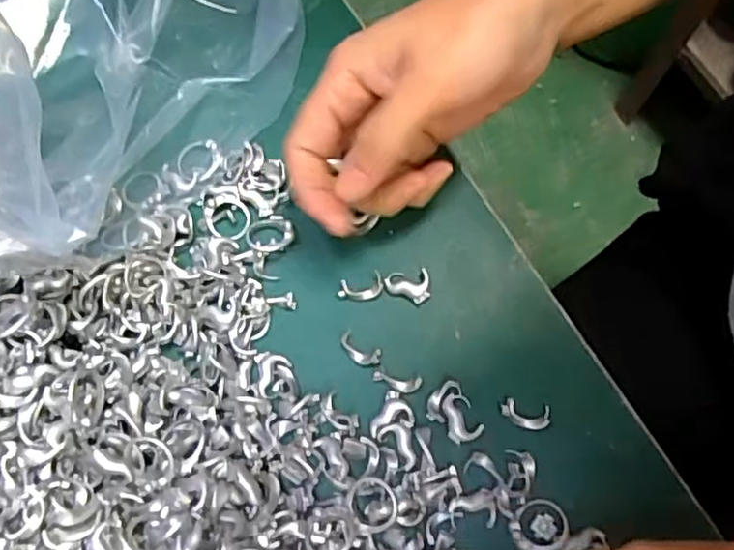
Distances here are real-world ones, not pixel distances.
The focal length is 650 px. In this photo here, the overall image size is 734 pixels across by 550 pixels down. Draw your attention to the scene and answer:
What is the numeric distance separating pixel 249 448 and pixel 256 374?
0.103ft

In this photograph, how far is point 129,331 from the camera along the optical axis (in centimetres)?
27.8

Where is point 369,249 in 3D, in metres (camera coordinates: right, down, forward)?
(0.001, -0.012, 0.300)

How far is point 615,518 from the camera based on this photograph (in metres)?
0.27

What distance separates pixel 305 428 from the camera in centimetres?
27.3

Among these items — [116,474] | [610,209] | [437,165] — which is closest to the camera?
[116,474]

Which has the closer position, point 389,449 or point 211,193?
point 389,449

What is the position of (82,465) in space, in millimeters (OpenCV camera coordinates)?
(-108, 73, 244)

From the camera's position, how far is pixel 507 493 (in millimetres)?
265

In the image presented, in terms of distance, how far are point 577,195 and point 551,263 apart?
0.434 feet

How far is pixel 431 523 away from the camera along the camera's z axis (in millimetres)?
264

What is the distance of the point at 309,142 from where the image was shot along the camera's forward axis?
249 mm

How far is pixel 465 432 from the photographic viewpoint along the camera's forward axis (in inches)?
10.74

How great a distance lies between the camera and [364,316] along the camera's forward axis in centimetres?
29.0

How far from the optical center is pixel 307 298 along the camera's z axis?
293 millimetres

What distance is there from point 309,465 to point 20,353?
12.1cm

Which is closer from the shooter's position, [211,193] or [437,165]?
[437,165]

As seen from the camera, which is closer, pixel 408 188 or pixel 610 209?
pixel 408 188

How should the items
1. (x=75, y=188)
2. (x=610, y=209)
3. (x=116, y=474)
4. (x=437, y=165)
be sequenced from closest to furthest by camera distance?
(x=116, y=474)
(x=437, y=165)
(x=75, y=188)
(x=610, y=209)

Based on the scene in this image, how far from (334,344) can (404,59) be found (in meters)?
0.12

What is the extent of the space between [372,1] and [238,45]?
3.495ft

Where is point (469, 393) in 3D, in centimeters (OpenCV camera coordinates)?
(4.4, 5.1, 28.1)
